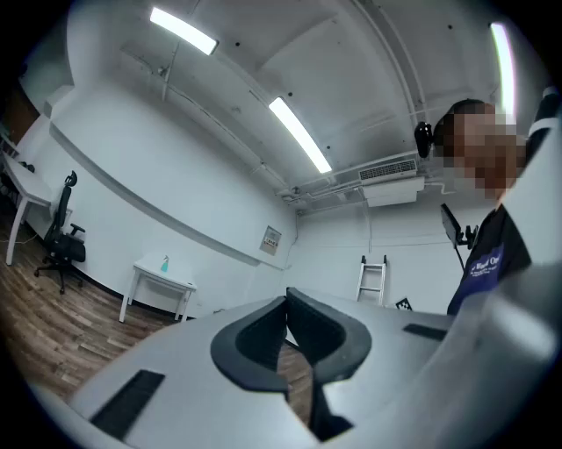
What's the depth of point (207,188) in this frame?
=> 6.6 ft
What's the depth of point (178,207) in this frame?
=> 5.4 ft
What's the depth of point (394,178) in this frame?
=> 5.3 ft
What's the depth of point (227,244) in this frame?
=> 7.2 ft
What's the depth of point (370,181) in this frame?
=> 6.1 ft
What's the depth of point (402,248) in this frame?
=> 5.6 ft
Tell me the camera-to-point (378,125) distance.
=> 4.8 ft
